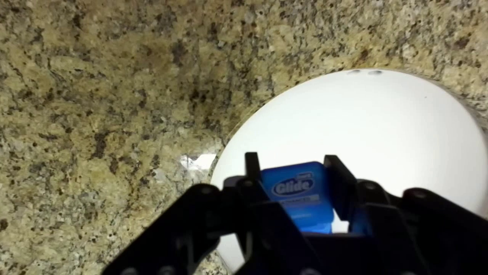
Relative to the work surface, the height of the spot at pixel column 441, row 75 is 0.0 cm.
